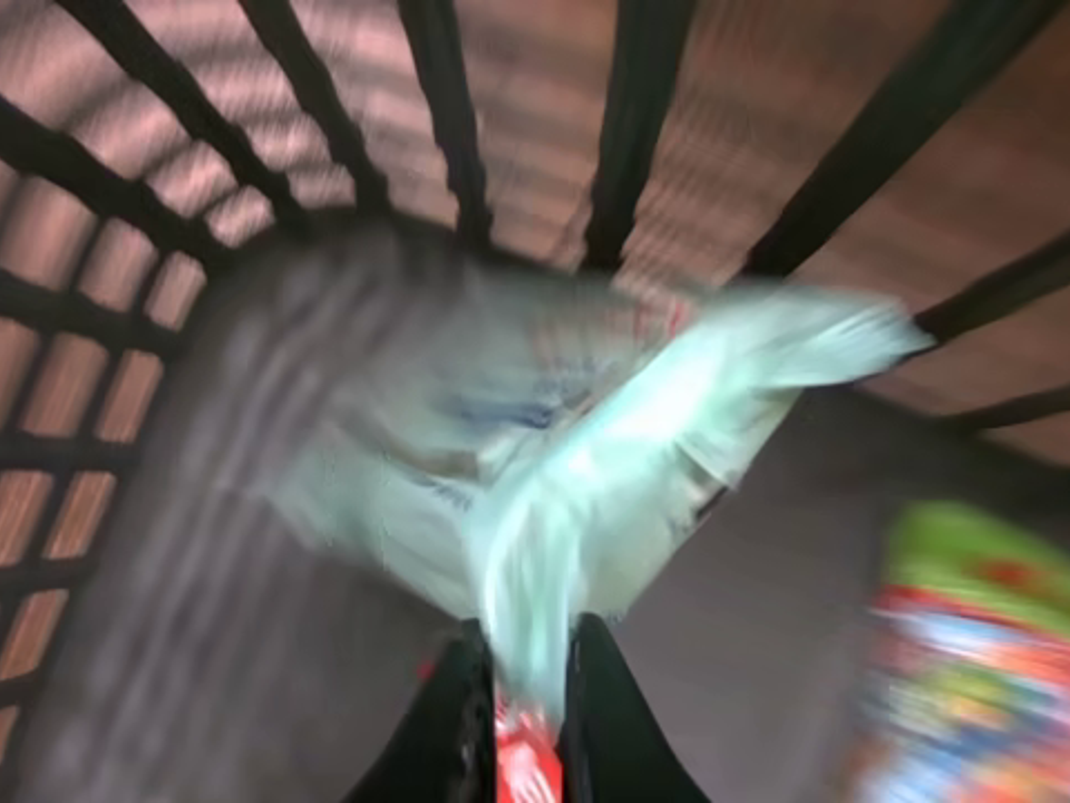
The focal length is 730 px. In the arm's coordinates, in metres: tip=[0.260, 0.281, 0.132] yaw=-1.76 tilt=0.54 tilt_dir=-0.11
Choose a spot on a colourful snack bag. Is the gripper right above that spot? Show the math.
Colourful snack bag: pixel (1059, 681)
Where the gripper would land: (551, 553)
Offset right in the image ≈ 0.126 m
Offset up in the image ≈ -0.028 m
Image right, in the arm's axes = (cos(yaw), sin(yaw)) = (cos(-1.76), sin(-1.76)) = (-0.188, -0.982)
Image up, in the arm's axes = (-sin(yaw), cos(yaw)) = (0.982, -0.188)
Move = offset right × image right + offset up × image up = 0.126 × (-0.188, -0.982) + (-0.028) × (0.982, -0.188) = (-0.051, -0.118) m
Goal = tip + move = (0.260, 0.281) + (-0.051, -0.118) = (0.209, 0.163) m
Length of the move = √((-0.051)² + (-0.118)²) = 0.129 m
Lined up (within 0.02 m)? 0.129 ≥ 0.02, so no
